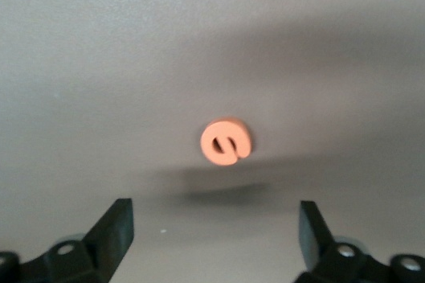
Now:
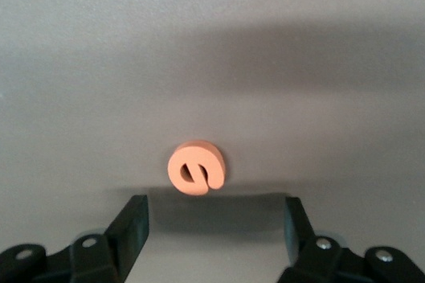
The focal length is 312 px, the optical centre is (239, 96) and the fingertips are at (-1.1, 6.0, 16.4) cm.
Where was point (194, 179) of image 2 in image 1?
[224, 150]
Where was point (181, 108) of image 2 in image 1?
[209, 91]
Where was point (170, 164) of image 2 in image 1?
[203, 139]
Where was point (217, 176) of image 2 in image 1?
[244, 146]
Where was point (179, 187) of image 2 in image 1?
[211, 159]
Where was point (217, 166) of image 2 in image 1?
[244, 137]
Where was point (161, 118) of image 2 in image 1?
[192, 100]
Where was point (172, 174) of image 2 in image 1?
[204, 148]
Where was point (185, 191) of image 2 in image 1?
[216, 162]
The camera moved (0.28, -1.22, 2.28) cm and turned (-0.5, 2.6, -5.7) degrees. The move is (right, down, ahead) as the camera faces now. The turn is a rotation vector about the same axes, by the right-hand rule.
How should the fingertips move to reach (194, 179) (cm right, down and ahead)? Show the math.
Same point in image 1: (224, 150)
Lens distortion: small
Corrected for the turn = (224, 150) rotated by (0.5, -2.6, 5.7) degrees = (205, 145)
Shift in y = 145 - 179 = -34 px
Pixels from centre = 145 - 96 = 49 px
Depth = (focal length * move down - pixels from centre * move ahead) / shift = (312 * (-1.22) - 49 * 2.28) / (-34) = (-380.64 - 111.72) / (-34) = -492.36 / (-34) = 14.5 cm
Right of the camera = (x - centre x) * depth / focal length = (194 - 239) * 14.5 / 312 = -2.1 cm
Down from the camera = (y - centre y) * depth / focal length = (179 - 96) * 14.5 / 312 = 3.9 cm
Offset = (right, down, depth) - fingertips = (-2.1, 3.9, 14.5) - (-1.1, 6.0, 16.4) = (-1.0, -2.1, -1.9) cm
Between the fingers? no
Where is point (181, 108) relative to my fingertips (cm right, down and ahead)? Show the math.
Same point in image 1: (209, 91)
Lens distortion: small
Corrected for the turn = (209, 91) rotated by (0.5, -2.6, 5.7) degrees = (195, 85)
Shift in y = 85 - 108 = -23 px
Pixels from centre = 85 - 96 = -11 px
Depth = (focal length * move down - pixels from centre * move ahead) / shift = (312 * (-1.22) - (-11) * 2.28) / (-23) = (-380.64 - (-25.08)) / (-23) = -355.56 / (-23) = 15.5 cm
Right of the camera = (x - centre x) * depth / focal length = (181 - 239) * 15.5 / 312 = -2.9 cm
Down from the camera = (y - centre y) * depth / focal length = (108 - 96) * 15.5 / 312 = 0.6 cm
Offset = (right, down, depth) - fingertips = (-2.9, 0.6, 15.5) - (-1.1, 6.0, 16.4) = (-1.8, -5.4, -0.9) cm
Between the fingers? no
